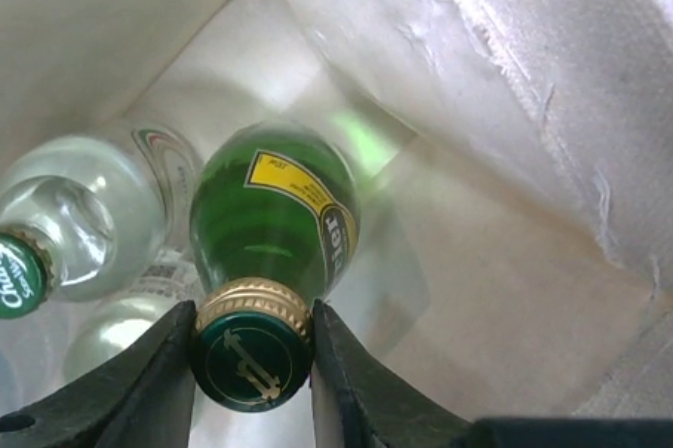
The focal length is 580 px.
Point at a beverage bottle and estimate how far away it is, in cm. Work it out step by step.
Location: (86, 209)
Opposite edges: (55, 140), (99, 297)
Size in the image = √((99 − 55)² + (297 − 140)²) = 163 px
Physical size ≈ 6.1 cm
Distance from the camera = focal length × physical size ÷ size in the image = 580 × 6.1 ÷ 163 = 21.7 cm
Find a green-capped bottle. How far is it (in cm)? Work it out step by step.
Location: (273, 215)
Opposite edges: (197, 266), (346, 266)
Size in the image = 346 − 197 = 149 px
Physical size ≈ 4.8 cm
Distance from the camera = focal length × physical size ÷ size in the image = 580 × 4.8 ÷ 149 = 18.7 cm
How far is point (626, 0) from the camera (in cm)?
6.1
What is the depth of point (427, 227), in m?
0.213
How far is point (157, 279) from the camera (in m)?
0.271
